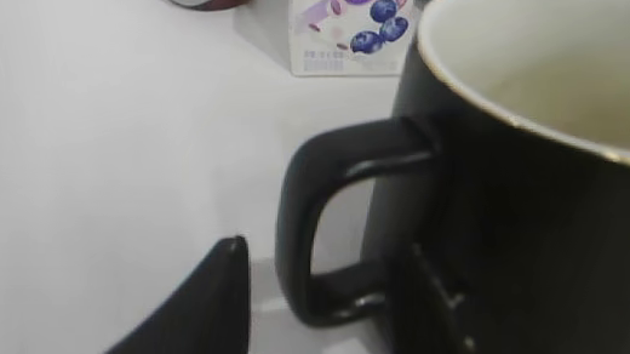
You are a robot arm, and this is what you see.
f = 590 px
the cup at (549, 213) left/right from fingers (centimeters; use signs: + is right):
4.1
